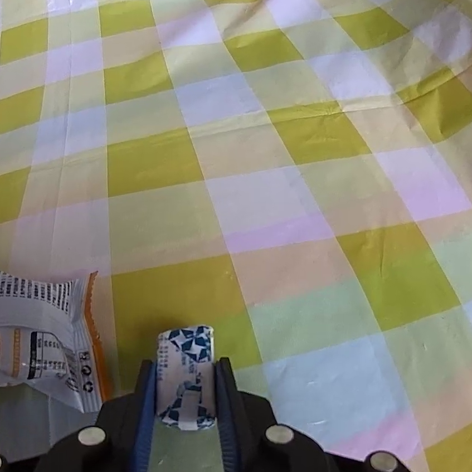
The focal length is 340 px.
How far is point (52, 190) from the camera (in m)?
0.200
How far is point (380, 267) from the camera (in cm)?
15.2
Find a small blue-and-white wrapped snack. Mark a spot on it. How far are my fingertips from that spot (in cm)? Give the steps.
Where the fingertips would meet: pixel (189, 382), depth ≈ 12.9 cm
Small blue-and-white wrapped snack: pixel (185, 372), depth ≈ 11.5 cm
Ahead = object depth - fingertip depth = 11.5 - 12.9 = -1.4 cm
Right of the fingertips ≈ -0.2 cm
Down from the fingertips ≈ -0.7 cm
Total distance = sqrt(ahead^2 + right^2 + down^2) = sqrt((-1.4)^2 + (-0.2)^2 + (-0.7)^2) = 1.6 cm
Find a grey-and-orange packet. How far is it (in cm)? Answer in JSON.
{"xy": [27, 332], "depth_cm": 11.2}
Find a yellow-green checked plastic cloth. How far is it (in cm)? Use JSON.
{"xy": [244, 171], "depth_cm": 19.3}
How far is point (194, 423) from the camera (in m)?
0.108
